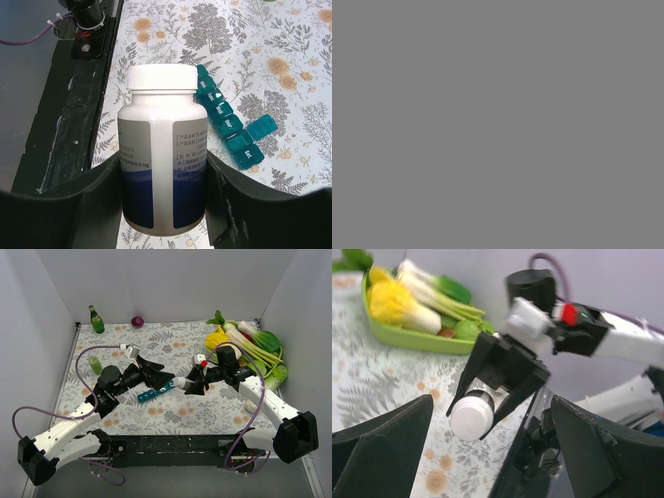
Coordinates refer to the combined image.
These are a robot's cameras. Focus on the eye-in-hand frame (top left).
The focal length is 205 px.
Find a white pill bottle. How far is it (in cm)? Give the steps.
Pixel: (163, 156)
Edges: (162, 64), (162, 236)
Span in the image = 236 - 64 = 172 px
Actual span ~ 8.6 cm
Depth = focal length * actual span / span in the image = 205 * 8.6 / 172 = 10.2 cm
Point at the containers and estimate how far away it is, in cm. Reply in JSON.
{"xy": [228, 124], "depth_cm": 33.0}
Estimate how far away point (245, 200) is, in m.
0.064
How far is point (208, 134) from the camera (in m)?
0.351
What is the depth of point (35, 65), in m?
0.443
